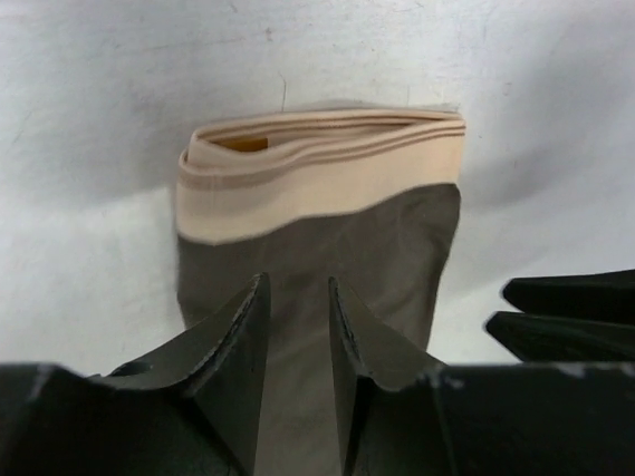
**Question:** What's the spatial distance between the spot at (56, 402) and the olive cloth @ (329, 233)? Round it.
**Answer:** 20 centimetres

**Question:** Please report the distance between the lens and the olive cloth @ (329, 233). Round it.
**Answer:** 23 centimetres

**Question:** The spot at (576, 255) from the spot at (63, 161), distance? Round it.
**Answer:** 38 centimetres

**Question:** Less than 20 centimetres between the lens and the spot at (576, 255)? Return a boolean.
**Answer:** false

